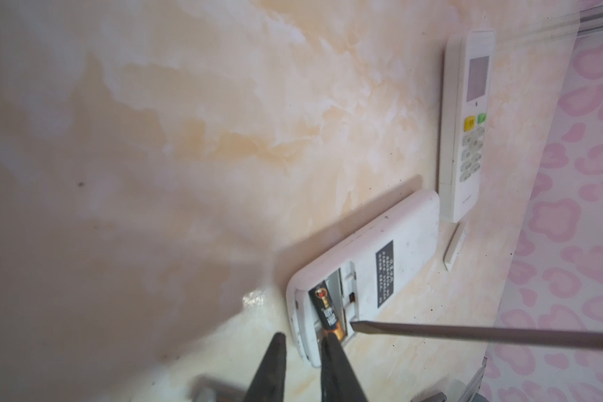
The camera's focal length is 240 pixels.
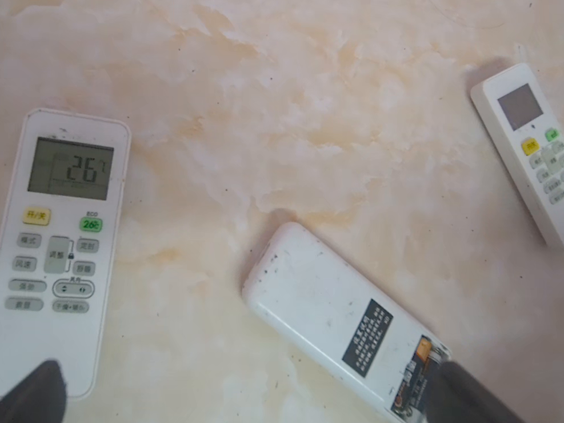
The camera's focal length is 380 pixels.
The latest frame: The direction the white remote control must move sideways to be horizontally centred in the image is right.
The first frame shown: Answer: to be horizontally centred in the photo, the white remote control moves left.
